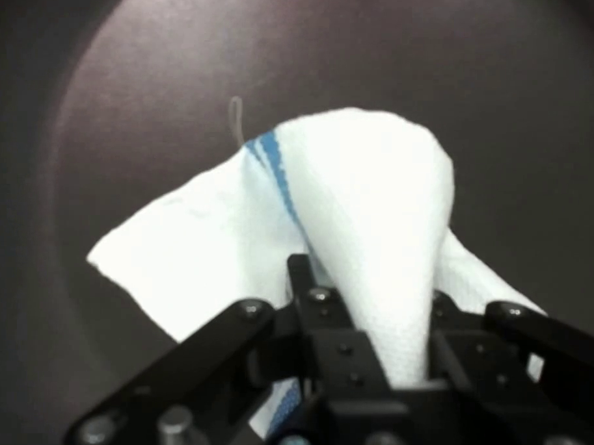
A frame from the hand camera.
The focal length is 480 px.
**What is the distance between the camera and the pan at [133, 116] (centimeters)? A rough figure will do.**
18

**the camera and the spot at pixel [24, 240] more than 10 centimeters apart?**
Yes.

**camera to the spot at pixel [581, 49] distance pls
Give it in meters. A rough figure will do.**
0.18

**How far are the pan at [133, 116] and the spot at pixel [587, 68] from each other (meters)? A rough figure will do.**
0.17

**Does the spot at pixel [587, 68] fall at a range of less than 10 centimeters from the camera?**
No.

